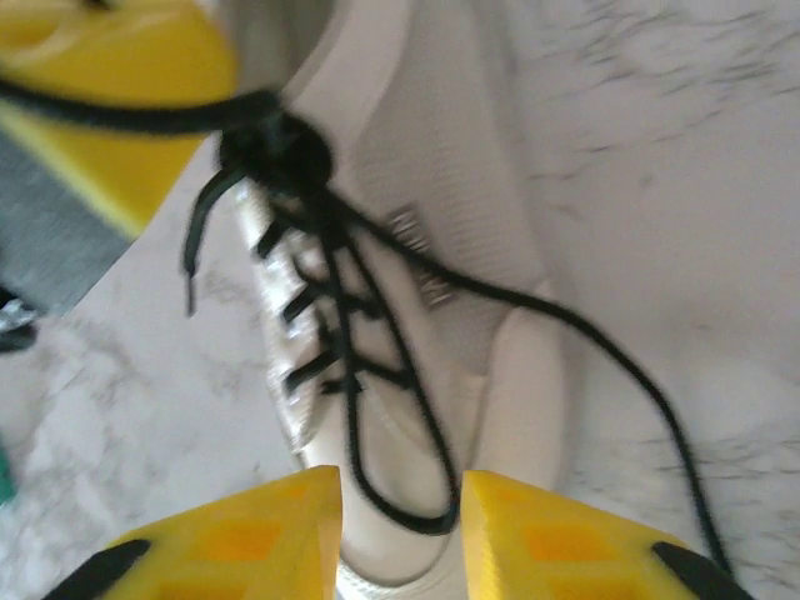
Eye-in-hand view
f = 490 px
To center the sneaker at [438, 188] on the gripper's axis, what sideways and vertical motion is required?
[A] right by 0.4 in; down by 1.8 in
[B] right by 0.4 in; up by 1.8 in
B

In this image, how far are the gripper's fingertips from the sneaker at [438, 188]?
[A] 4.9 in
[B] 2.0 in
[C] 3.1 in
C

